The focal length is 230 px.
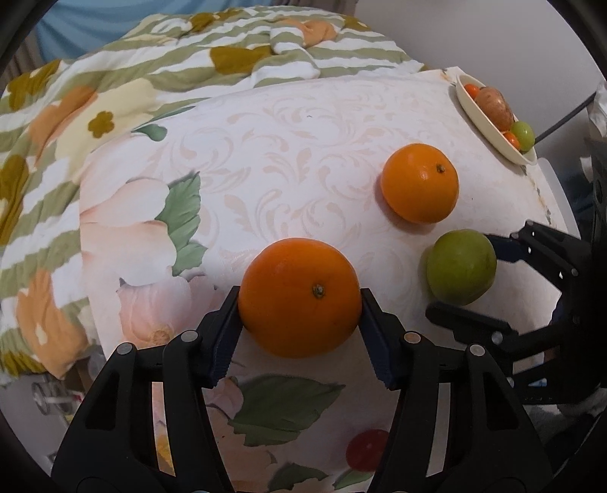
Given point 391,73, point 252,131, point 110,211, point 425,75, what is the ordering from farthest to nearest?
point 391,73, point 425,75, point 252,131, point 110,211

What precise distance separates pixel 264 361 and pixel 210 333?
53mm

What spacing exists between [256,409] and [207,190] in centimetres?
14.0

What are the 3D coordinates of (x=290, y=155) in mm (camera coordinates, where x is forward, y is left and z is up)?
(166, 9, 56)

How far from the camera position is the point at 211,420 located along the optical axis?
95mm

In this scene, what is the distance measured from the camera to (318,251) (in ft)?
0.328

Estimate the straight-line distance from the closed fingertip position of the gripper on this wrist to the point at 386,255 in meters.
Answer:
0.063

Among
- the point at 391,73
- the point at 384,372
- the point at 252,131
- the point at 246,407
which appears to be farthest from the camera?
the point at 391,73

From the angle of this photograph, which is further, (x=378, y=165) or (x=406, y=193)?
(x=378, y=165)

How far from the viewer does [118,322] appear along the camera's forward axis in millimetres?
103

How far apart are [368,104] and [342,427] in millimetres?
277

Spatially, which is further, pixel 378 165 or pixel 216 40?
pixel 216 40

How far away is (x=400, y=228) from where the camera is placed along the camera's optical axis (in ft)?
0.526

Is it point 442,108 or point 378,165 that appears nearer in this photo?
point 378,165

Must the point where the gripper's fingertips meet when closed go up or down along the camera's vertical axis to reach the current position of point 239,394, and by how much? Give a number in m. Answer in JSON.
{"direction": "down", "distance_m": 0.057}

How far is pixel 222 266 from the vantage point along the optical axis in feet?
0.427

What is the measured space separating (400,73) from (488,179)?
0.495 meters

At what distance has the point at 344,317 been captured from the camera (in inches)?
3.61

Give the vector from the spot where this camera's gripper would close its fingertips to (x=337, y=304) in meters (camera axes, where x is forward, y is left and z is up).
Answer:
(-0.040, -0.014, 0.005)

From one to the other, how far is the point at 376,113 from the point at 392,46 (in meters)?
0.818

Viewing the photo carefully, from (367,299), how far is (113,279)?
151mm

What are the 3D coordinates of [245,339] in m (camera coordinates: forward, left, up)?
(0.119, 0.032, -0.060)

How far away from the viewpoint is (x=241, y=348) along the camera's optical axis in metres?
0.116

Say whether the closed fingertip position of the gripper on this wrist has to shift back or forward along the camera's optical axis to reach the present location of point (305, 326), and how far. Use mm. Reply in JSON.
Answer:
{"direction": "back", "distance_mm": 45}

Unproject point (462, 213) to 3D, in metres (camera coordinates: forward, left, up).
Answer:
(0.180, -0.148, 0.017)

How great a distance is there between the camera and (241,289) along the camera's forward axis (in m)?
0.096

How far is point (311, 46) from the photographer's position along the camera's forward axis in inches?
22.88
